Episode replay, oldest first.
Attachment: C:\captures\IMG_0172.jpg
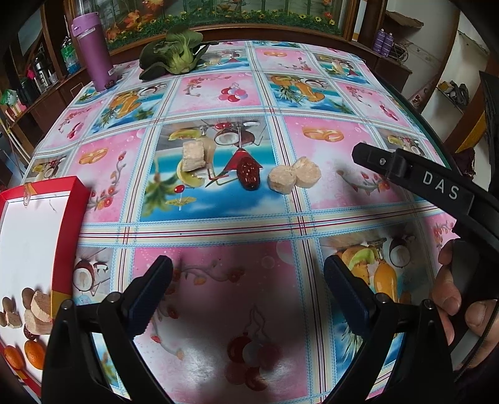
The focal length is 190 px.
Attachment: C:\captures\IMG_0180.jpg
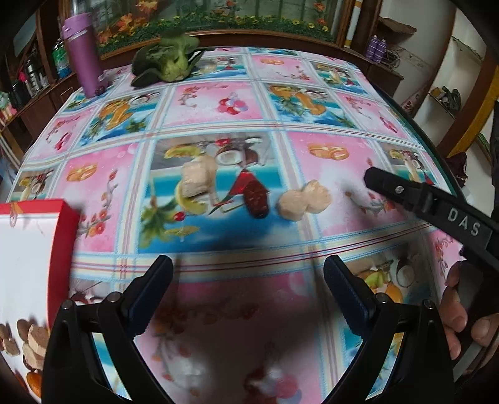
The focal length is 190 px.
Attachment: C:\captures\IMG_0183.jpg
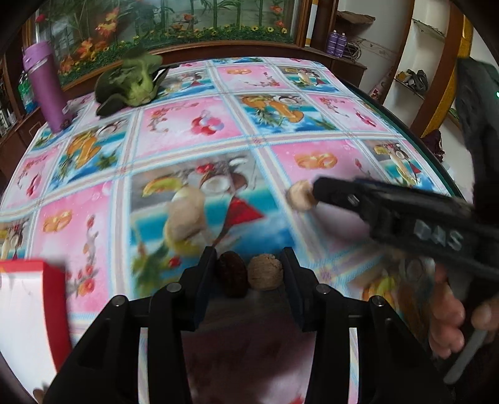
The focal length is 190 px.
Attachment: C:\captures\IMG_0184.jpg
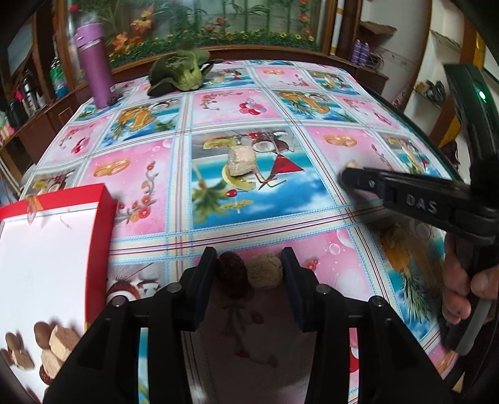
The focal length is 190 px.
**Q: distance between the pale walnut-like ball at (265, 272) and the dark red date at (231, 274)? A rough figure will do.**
2 cm

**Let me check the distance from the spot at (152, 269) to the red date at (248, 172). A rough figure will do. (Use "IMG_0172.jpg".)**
10 cm

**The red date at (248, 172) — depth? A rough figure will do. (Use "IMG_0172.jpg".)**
15 cm

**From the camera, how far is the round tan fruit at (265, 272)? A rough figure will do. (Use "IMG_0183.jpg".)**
11 cm

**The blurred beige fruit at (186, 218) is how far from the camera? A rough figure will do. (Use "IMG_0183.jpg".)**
12 cm

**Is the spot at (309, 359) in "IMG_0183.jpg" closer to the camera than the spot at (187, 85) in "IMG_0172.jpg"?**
yes

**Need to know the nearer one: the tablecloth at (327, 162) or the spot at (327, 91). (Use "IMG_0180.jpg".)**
the tablecloth at (327, 162)

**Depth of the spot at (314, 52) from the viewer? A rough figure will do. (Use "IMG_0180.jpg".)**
88 cm

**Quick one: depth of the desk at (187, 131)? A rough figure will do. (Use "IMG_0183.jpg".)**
20 cm

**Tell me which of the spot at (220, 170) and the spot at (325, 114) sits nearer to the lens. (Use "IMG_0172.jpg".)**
the spot at (220, 170)

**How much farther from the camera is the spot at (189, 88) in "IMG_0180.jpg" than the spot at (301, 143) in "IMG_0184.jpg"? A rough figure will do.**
5 cm

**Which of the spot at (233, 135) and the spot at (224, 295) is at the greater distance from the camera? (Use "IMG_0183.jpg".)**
the spot at (233, 135)

